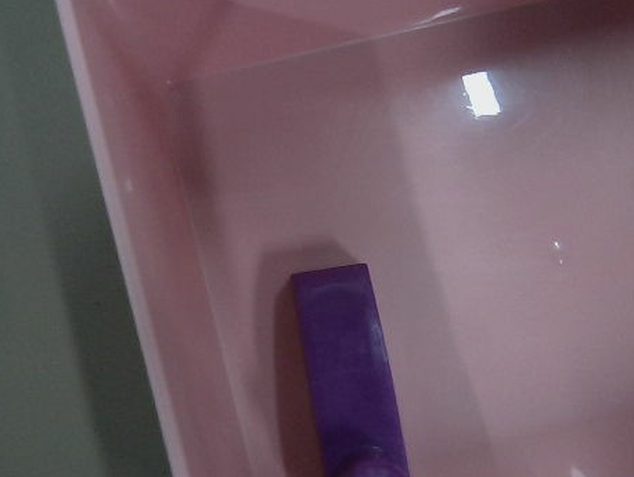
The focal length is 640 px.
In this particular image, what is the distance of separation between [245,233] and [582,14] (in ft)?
0.589

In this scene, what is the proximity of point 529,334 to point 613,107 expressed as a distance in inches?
4.23

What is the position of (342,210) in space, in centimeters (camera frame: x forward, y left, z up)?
(27.9, -1.1, 1.2)

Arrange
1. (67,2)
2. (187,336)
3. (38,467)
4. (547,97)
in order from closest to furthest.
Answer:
(67,2) → (187,336) → (38,467) → (547,97)

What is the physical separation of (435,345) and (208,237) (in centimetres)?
10.8

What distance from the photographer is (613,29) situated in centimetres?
29.3

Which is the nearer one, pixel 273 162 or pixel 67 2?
pixel 67 2

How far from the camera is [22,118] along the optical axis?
10.92 inches

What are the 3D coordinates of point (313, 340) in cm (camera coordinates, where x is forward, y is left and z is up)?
(24.3, 0.1, -3.8)

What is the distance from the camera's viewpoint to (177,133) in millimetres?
278

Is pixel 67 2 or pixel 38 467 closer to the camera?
pixel 67 2

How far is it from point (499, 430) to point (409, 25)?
0.587 feet

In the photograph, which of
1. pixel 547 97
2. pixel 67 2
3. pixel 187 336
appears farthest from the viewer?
pixel 547 97

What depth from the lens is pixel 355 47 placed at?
0.286 m

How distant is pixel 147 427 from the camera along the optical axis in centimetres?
27.0

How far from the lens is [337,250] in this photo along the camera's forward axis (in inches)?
10.95

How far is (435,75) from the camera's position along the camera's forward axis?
0.286 meters

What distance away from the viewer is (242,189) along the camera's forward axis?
0.278 m

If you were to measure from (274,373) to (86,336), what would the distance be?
82 millimetres

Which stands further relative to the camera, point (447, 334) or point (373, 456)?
point (447, 334)

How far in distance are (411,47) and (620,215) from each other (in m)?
0.117

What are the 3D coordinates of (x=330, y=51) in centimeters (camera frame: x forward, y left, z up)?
(28.5, -0.6, 8.2)

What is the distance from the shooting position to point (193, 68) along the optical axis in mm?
271
